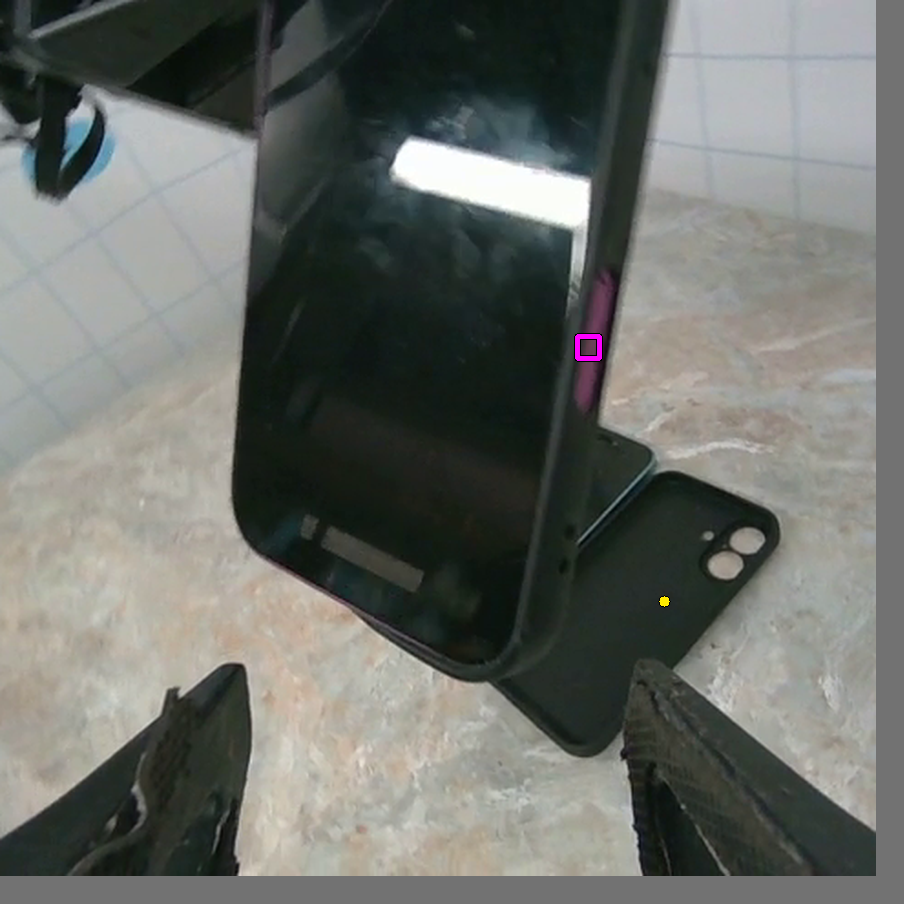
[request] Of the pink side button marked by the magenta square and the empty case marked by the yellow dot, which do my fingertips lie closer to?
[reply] The pink side button
